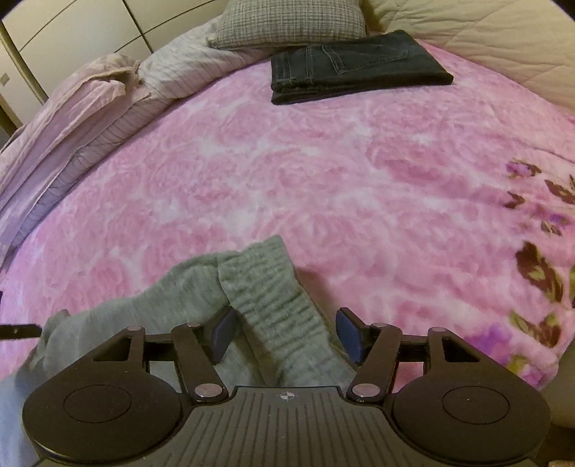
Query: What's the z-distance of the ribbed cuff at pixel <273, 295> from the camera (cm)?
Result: About 16.4 centimetres
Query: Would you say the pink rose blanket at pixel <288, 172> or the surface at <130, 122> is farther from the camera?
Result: The surface at <130, 122>
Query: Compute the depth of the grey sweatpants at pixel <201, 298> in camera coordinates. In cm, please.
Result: About 17.9 centimetres
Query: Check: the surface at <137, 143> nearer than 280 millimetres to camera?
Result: No
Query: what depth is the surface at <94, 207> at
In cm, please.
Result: About 44.5 centimetres
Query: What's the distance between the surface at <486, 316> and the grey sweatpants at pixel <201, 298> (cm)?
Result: About 22.3 centimetres
